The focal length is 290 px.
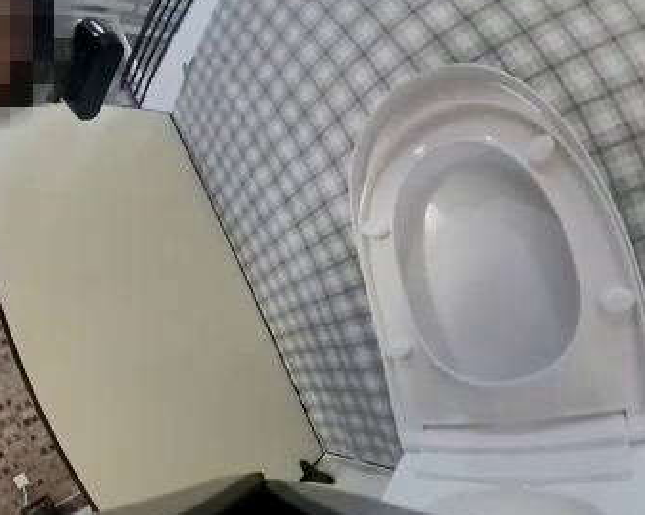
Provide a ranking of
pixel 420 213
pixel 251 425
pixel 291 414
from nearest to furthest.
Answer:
pixel 420 213
pixel 251 425
pixel 291 414

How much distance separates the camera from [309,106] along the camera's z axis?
2.521ft

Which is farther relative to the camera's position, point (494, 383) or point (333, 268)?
point (333, 268)

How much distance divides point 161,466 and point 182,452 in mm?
80

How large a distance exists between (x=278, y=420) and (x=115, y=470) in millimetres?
628

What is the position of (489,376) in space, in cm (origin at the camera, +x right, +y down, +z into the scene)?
(25.5, 16.0, 39.4)

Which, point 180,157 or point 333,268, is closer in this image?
point 333,268

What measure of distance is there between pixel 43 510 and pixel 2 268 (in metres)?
1.850

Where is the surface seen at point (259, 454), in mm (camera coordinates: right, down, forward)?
(-207, 705, 864)

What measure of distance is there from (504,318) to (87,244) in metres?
1.044

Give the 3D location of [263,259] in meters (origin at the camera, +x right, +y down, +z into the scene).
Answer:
(-0.214, 0.003, 1.057)

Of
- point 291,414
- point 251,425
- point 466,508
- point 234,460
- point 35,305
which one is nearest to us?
point 466,508

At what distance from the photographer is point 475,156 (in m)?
0.395

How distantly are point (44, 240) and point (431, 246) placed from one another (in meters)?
0.982

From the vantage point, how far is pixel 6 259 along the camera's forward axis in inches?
20.69

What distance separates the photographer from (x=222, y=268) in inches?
42.89

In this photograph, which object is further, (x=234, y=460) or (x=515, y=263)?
(x=234, y=460)

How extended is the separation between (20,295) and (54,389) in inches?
11.15

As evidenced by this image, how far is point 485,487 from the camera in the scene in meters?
0.291

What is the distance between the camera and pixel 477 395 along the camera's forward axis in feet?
1.186

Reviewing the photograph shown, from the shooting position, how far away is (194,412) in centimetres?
76.6

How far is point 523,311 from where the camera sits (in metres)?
0.378

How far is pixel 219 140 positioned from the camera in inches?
41.32
